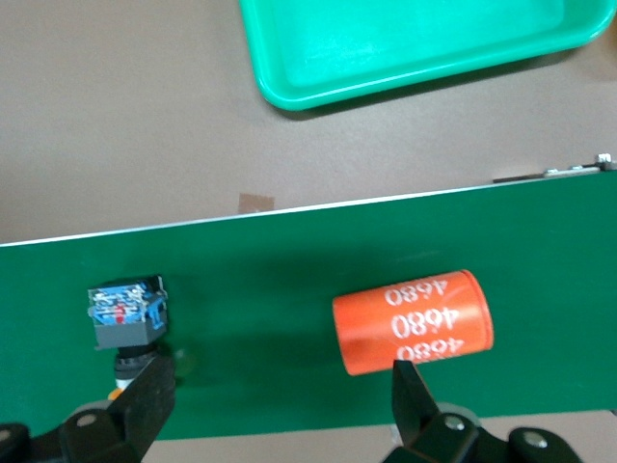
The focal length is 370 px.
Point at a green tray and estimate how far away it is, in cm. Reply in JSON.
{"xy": [320, 52], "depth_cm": 28.9}
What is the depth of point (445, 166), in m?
0.292
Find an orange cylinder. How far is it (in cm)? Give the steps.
Location: (429, 318)
Endpoints: (338, 337), (487, 307)
Span in pixels = √((487 - 338)² + (337 - 307)²) = 152 px
Real span ≈ 8.1 cm
Depth = focal length · real span / span in pixels = 370 · 8.1 / 152 = 19.7 cm
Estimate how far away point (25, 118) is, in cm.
31.4
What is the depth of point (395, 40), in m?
0.284
